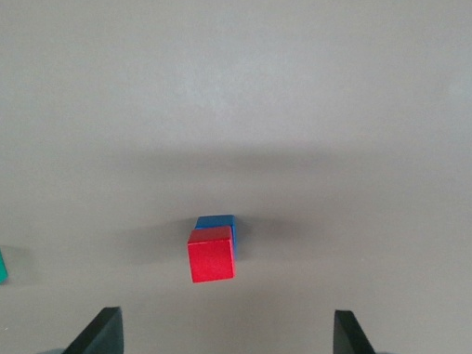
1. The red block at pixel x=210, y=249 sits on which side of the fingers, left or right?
left
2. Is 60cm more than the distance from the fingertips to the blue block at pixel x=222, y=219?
Yes
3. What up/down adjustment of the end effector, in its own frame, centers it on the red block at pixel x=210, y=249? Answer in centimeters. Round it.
4 down
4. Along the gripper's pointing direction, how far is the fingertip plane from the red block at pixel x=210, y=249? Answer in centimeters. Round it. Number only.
23
